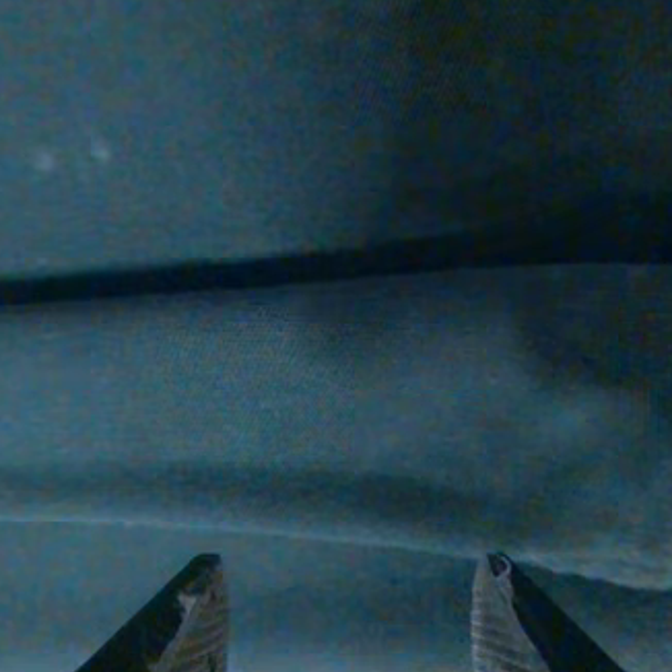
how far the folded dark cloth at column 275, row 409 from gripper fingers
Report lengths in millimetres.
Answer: Around 53 millimetres to the folded dark cloth at column 275, row 409.
